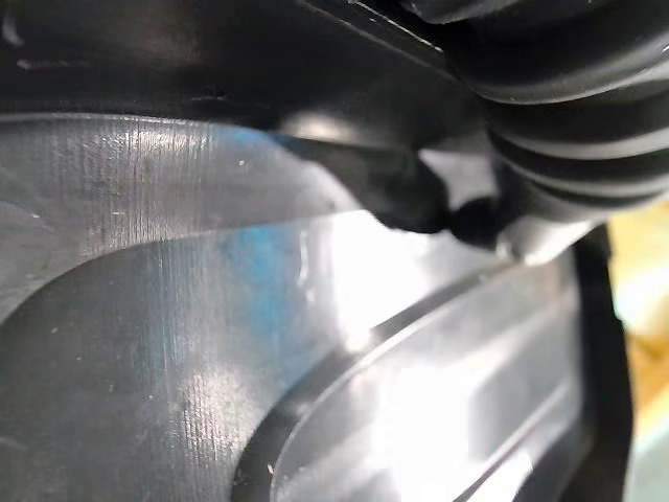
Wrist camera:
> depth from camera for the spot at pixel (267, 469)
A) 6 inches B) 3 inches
B)
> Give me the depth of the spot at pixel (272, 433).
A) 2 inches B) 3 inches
B)
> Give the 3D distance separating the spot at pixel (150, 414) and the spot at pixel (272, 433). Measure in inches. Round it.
1 inch
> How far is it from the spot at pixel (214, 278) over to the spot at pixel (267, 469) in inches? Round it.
2 inches
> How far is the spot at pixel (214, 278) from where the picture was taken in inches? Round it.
3 inches
